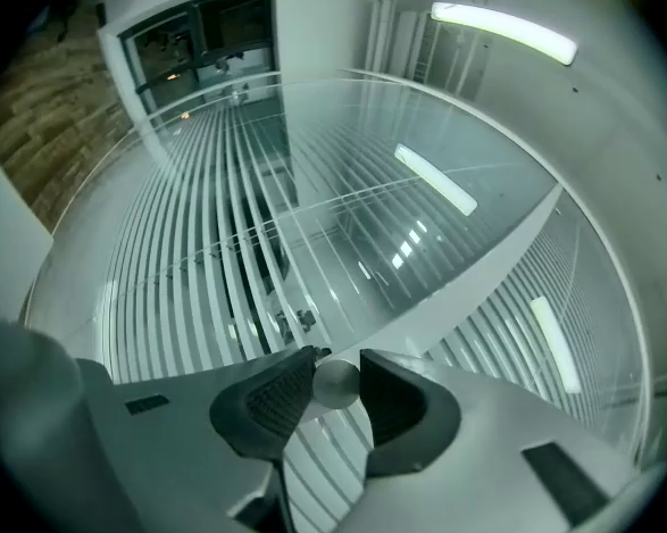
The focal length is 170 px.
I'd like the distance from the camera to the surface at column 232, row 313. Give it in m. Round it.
0.16 m.
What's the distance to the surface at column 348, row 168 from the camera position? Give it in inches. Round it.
10 in.
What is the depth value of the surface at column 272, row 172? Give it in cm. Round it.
24 cm.
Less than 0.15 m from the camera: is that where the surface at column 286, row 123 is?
No.
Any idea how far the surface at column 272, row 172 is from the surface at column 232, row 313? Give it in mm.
209 mm.
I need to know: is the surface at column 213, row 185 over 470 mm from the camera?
No.
